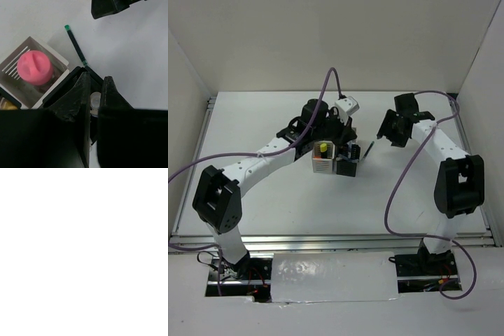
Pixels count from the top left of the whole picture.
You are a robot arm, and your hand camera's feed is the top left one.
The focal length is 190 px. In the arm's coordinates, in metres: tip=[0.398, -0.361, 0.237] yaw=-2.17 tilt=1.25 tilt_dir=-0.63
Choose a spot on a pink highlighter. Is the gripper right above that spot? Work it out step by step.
Pink highlighter: pixel (34, 67)
Spot straight below the gripper: (90, 108)
Gap right in the image ≈ -0.074 m
Gap up in the image ≈ 0.033 m
Image right, in the arm's axes = (cos(yaw), sin(yaw)) = (cos(-2.17), sin(-2.17)) = (-0.564, -0.826)
Image up, in the arm's axes = (-sin(yaw), cos(yaw)) = (0.826, -0.564)
Move = gap right * image right + gap up * image up = -0.074 * (-0.564, -0.826) + 0.033 * (0.826, -0.564) = (0.069, 0.043) m
Goal = tip + move = (0.398, -0.361) + (0.069, 0.043) = (0.467, -0.318) m
Distance to move = sqrt(0.069^2 + 0.043^2) = 0.081 m
Lined up (within 0.02 m)? 0.081 >= 0.02, so no
